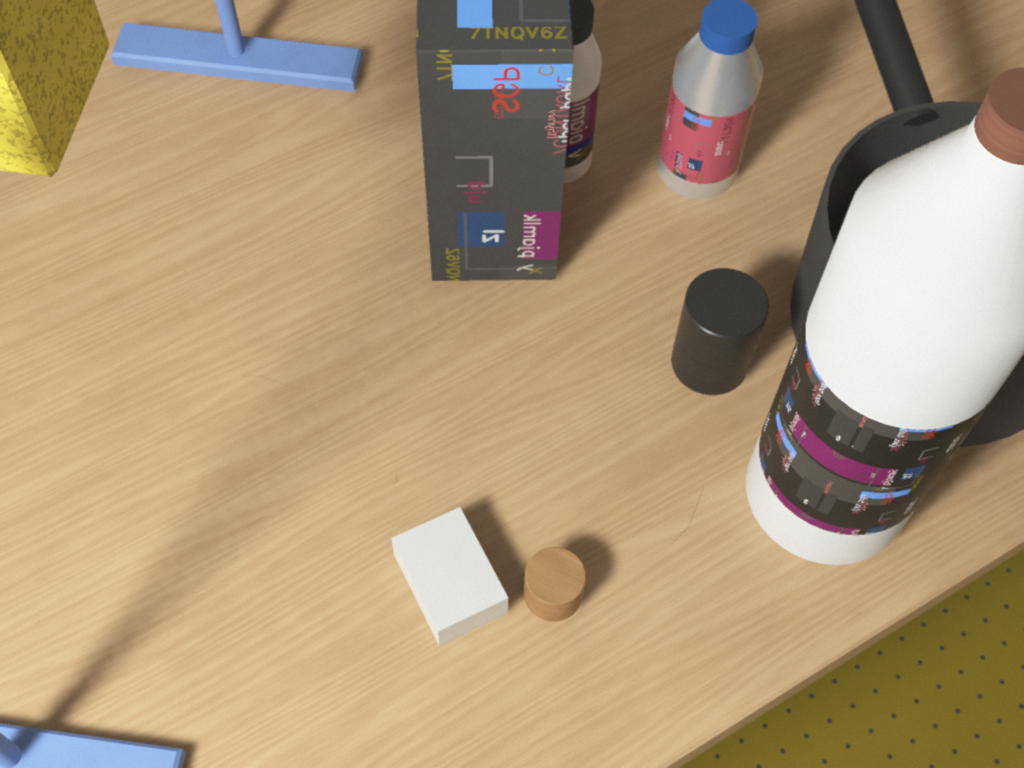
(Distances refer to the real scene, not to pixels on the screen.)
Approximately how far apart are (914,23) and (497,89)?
39.1 cm

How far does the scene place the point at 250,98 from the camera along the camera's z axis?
840mm

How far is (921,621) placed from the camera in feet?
4.86

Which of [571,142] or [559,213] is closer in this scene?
[559,213]

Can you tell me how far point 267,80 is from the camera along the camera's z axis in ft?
2.77

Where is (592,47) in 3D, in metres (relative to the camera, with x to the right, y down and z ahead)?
(0.045, -0.189, 0.729)

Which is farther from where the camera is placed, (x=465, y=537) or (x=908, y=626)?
(x=908, y=626)

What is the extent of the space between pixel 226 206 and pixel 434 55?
0.24m

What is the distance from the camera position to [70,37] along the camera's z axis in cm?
50.3

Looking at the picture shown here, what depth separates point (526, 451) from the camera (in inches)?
28.25

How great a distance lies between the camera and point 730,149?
2.522ft

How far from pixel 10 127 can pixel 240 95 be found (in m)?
0.37

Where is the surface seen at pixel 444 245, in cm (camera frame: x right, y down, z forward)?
(-3.8, -7.9, 74.0)

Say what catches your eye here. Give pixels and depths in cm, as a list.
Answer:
- cylinder (554, 584): 65.2 cm

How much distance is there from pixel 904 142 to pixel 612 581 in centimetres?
30.3

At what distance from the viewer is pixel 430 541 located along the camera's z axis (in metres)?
0.67

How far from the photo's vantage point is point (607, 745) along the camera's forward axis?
2.096 ft

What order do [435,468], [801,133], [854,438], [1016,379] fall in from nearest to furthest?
[854,438], [1016,379], [435,468], [801,133]
